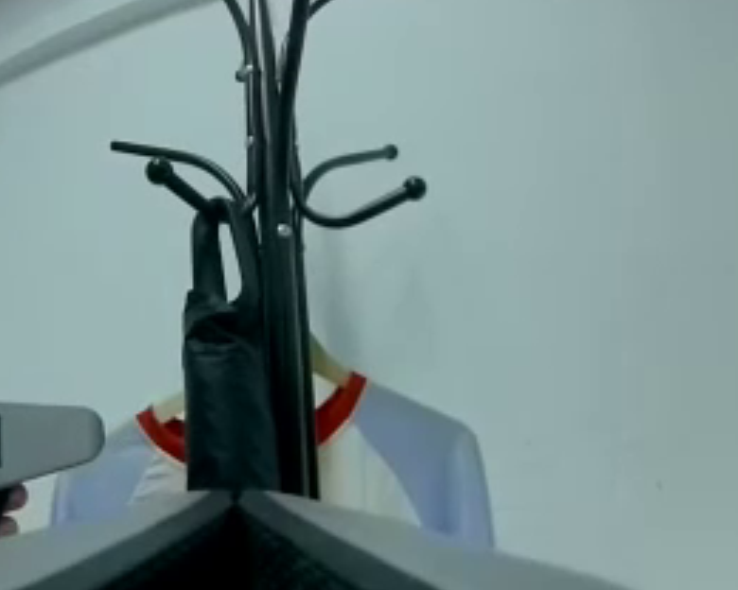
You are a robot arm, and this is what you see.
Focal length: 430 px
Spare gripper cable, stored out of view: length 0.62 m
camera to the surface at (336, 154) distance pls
789 millimeters
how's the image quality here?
Soft and a bit blurry
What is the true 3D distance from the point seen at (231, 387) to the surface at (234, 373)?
11 millimeters
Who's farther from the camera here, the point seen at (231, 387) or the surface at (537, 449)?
The surface at (537, 449)
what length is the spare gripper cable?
The spare gripper cable is 0.62 m long.
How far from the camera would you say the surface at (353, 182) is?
776 millimeters
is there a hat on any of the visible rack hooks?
No, no hat visible
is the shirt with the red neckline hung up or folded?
Hung up on a hanger
